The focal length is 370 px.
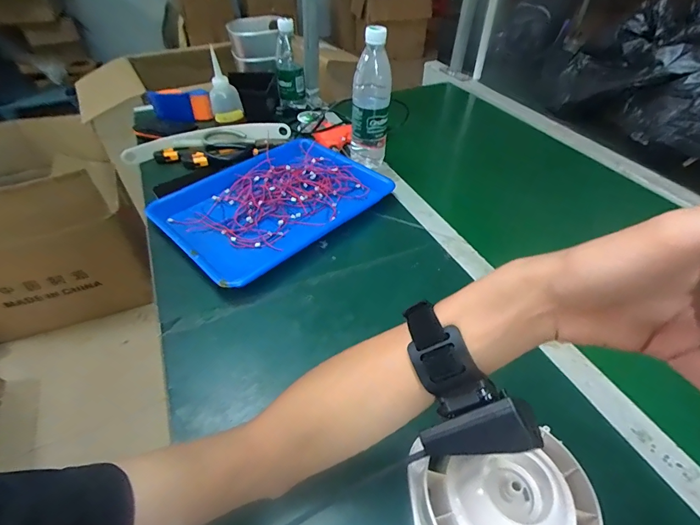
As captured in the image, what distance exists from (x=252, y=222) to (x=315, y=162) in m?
0.187

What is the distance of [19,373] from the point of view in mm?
1252

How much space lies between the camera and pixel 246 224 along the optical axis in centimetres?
58.2

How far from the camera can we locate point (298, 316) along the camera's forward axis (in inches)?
18.39

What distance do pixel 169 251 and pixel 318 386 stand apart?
1.312 ft

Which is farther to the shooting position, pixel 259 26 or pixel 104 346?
pixel 104 346

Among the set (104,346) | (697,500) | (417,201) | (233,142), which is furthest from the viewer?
(104,346)

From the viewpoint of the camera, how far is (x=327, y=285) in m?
0.500

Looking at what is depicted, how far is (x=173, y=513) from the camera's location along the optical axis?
0.240 meters

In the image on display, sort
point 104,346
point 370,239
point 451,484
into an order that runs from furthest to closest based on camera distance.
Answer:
point 104,346 → point 370,239 → point 451,484

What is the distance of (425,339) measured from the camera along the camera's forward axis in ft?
0.790

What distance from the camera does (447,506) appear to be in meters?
0.286

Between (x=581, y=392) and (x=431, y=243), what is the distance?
268 millimetres

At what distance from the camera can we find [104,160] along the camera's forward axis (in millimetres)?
1554

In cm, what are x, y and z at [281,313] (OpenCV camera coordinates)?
(-8.6, 6.4, 47.0)

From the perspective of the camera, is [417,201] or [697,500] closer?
[697,500]

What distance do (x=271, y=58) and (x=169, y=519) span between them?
928 mm

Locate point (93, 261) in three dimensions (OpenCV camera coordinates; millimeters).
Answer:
(-865, -3, 1262)

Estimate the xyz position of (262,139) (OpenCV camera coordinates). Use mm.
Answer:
(-172, -243, 739)

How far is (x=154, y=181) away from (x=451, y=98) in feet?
2.760

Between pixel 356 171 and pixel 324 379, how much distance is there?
46.8 cm

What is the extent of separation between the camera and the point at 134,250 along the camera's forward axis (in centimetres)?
133.4
